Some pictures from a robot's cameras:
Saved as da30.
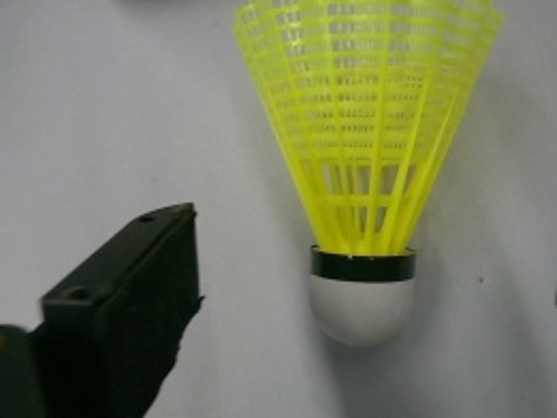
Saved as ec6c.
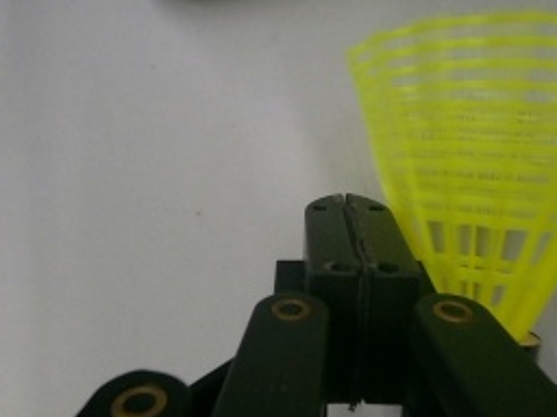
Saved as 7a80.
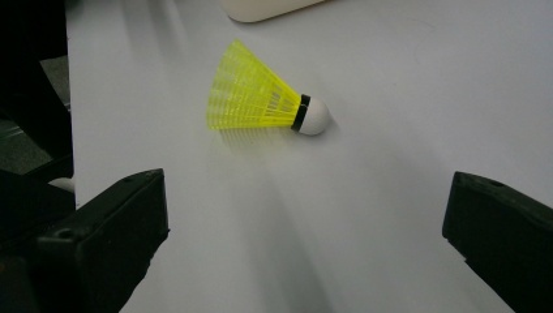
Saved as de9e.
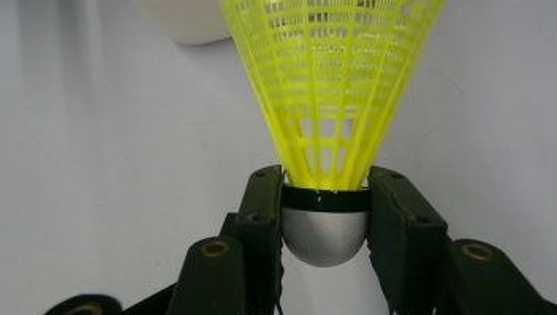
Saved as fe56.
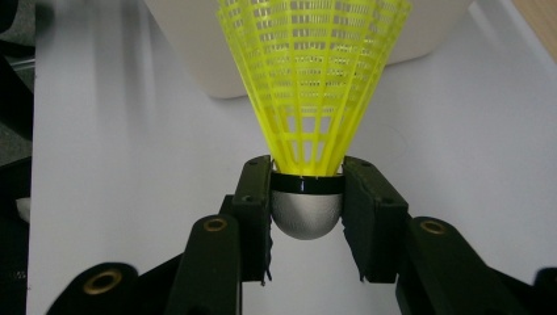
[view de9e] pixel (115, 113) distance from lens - 22.7 centimetres
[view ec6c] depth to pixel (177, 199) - 13.8 centimetres
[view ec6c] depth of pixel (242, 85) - 14.4 centimetres
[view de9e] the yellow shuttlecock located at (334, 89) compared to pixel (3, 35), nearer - the yellow shuttlecock located at (334, 89)
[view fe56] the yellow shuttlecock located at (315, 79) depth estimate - 7.5 centimetres
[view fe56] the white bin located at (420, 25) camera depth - 22.5 centimetres
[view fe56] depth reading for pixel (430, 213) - 23.3 centimetres
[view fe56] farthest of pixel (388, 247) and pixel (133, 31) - pixel (133, 31)
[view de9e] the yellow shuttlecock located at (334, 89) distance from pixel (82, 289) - 19.1 centimetres
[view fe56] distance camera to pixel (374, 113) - 26.5 centimetres
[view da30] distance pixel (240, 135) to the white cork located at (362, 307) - 7.3 centimetres
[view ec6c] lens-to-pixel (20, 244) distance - 14.2 centimetres
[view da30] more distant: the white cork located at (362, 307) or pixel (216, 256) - pixel (216, 256)
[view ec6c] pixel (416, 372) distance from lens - 6.9 centimetres
